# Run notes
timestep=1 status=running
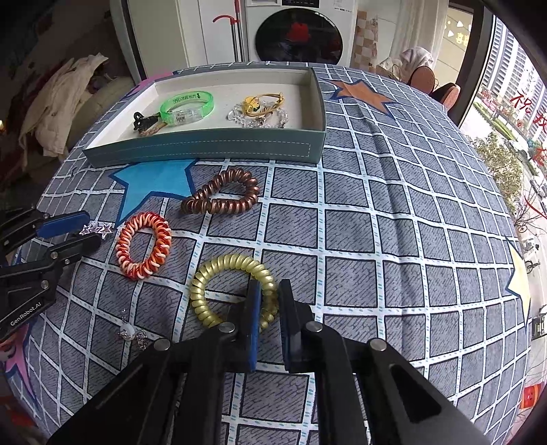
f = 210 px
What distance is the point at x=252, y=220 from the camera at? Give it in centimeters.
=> 15.6
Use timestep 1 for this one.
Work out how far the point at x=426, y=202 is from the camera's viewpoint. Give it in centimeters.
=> 16.2
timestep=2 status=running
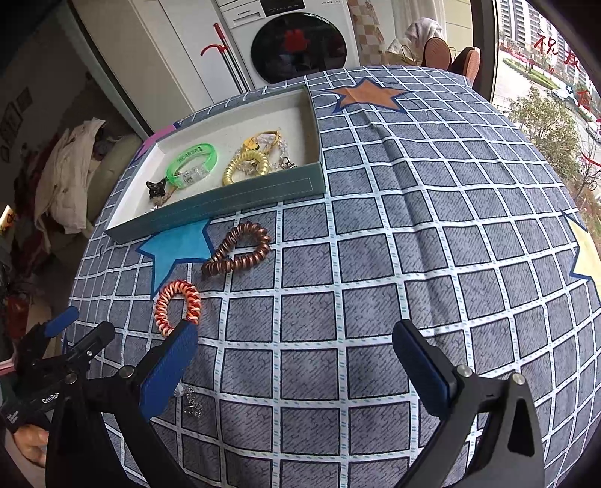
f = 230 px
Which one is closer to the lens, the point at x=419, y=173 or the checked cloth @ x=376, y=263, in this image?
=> checked cloth @ x=376, y=263
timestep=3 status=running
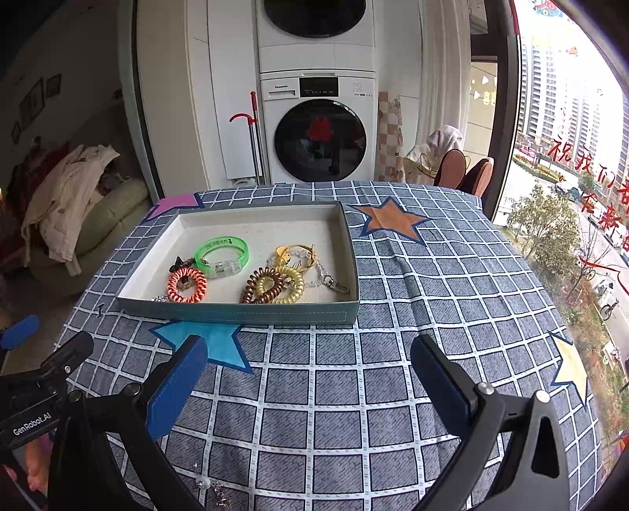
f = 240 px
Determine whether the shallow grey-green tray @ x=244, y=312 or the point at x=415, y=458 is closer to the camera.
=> point at x=415, y=458
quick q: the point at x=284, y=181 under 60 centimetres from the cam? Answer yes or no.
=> no
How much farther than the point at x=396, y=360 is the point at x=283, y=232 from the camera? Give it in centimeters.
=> 16.6
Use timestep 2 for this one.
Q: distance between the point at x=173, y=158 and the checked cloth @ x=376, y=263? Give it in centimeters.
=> 36.5
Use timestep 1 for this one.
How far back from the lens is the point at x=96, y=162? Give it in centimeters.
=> 19.4
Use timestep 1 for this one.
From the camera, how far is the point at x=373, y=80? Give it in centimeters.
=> 32.4
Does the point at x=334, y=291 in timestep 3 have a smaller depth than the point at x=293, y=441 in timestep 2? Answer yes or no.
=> no
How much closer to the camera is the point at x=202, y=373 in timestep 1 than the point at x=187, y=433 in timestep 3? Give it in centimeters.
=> 10.0
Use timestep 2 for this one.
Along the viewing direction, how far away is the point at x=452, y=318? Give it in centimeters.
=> 12.1
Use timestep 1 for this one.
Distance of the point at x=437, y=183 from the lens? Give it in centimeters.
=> 17.3
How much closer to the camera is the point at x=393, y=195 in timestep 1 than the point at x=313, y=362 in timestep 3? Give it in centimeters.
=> 4.7
